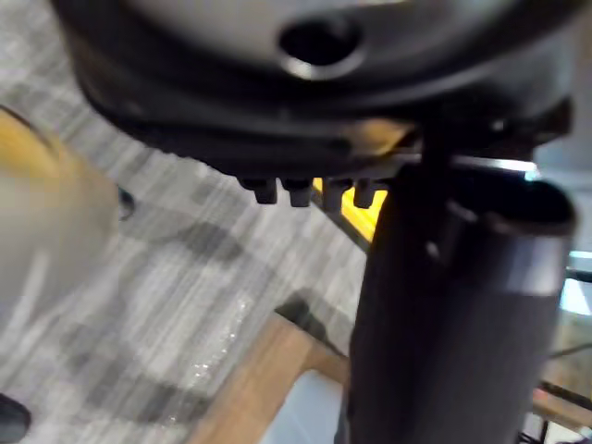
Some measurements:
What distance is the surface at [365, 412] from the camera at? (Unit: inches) 2.7 inches
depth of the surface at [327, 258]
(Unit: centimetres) 87.9 centimetres
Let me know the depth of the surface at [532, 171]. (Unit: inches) 2.2 inches
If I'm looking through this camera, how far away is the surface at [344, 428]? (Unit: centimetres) 8.0 centimetres
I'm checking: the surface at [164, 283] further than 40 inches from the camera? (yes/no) no
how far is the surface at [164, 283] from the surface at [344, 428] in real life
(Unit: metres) 0.642 metres
